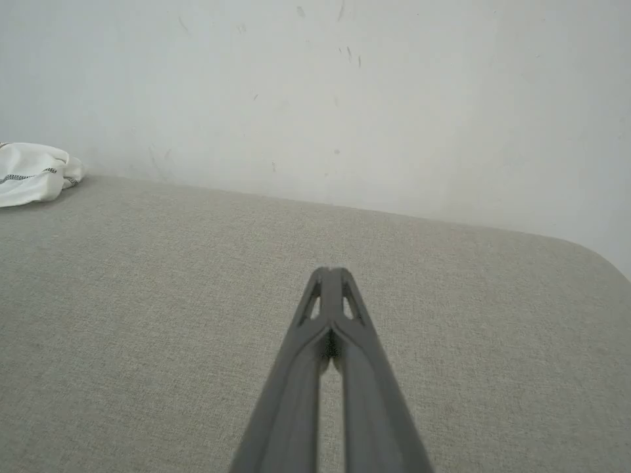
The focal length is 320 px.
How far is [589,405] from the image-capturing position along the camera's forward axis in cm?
24.1

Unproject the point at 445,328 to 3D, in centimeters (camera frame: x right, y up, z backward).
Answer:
(12.2, -8.7, -29.7)

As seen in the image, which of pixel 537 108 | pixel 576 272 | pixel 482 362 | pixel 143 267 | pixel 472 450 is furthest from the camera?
pixel 537 108

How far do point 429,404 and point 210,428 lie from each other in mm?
159

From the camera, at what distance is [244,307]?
0.989ft

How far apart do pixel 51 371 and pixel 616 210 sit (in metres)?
0.826

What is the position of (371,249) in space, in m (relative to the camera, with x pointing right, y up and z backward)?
(0.068, -0.017, -0.396)

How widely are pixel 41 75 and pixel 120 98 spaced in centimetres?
17.3

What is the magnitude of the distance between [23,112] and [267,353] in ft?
2.687

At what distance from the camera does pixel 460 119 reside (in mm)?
526

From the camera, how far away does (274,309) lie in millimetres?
301

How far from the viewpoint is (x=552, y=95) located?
1.562 feet

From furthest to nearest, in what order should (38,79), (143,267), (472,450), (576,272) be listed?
(38,79) → (576,272) → (143,267) → (472,450)

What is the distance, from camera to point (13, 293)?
30.5 centimetres

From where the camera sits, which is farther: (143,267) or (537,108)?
(537,108)

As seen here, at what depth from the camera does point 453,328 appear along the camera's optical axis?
0.297m

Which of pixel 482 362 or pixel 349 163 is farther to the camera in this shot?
pixel 349 163

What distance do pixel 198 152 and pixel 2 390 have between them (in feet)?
1.691

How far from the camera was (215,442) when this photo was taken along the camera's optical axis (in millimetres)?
217

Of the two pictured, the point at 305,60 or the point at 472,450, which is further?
the point at 305,60

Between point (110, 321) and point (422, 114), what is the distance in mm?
516

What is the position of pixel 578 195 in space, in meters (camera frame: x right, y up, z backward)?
(0.476, 0.074, -0.551)

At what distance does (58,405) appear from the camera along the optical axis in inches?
9.14
